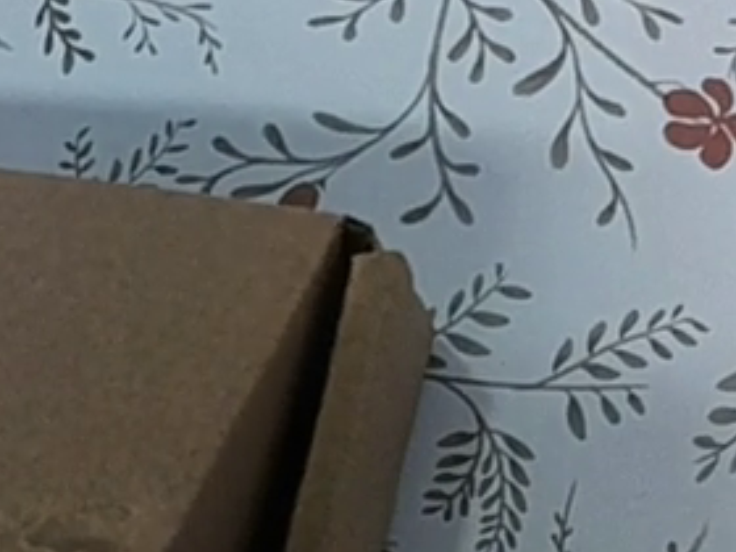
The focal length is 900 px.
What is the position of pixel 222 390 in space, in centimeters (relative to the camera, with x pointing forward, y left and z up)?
(9.1, 1.5, -1.2)

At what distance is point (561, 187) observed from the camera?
16.0 cm

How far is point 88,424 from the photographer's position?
8.8 centimetres

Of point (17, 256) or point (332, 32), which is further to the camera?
point (332, 32)

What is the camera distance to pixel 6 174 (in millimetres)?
121

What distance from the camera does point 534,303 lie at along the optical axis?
15.5 centimetres

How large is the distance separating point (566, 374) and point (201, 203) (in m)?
0.072

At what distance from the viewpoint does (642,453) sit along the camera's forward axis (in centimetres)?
14.4

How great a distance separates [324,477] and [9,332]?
0.133 feet

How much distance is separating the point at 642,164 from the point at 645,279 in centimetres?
2.2

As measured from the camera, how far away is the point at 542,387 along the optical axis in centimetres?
15.0

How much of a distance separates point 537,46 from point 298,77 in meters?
0.048

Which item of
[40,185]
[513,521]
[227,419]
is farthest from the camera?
[513,521]

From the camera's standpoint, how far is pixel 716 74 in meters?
0.160

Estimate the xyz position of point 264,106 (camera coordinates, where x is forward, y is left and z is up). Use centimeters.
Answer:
(17.7, 2.1, 3.4)

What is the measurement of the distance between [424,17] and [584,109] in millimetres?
38

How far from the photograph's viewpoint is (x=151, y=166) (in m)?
0.178

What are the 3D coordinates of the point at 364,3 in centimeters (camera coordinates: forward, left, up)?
(17.9, 0.0, 5.6)

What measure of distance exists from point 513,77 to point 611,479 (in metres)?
0.076

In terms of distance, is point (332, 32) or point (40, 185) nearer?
point (40, 185)

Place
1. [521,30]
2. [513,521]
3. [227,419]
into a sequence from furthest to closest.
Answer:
[521,30]
[513,521]
[227,419]

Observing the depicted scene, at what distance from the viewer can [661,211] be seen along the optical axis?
0.508 feet
